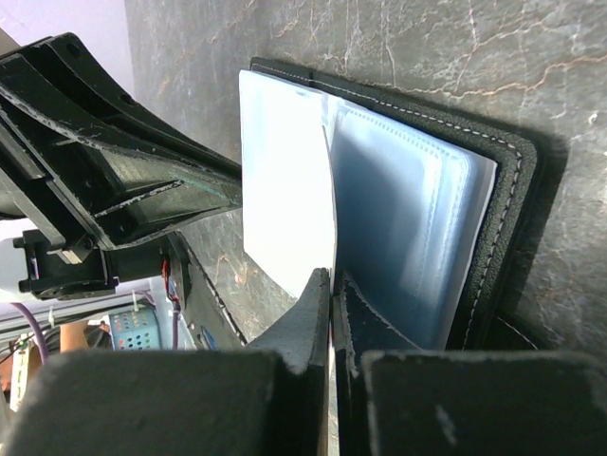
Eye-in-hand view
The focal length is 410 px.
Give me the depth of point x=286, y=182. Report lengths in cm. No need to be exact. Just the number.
18
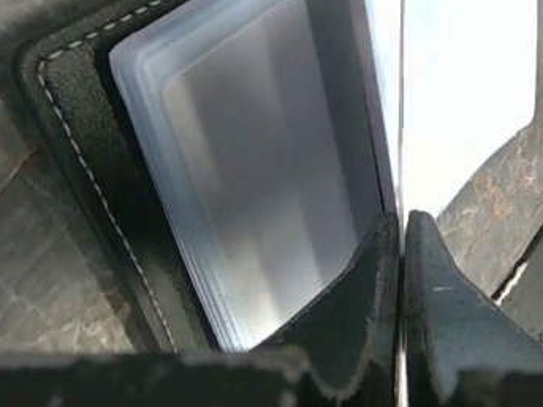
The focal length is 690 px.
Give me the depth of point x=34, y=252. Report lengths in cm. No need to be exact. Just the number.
12
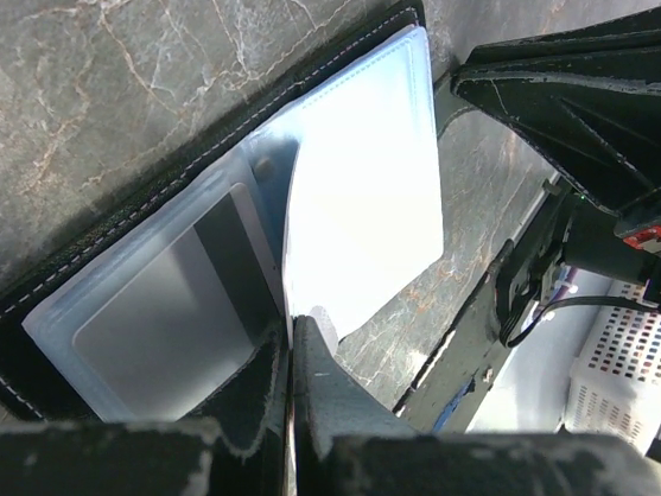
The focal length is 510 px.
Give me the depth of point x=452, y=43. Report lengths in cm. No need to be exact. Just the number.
20
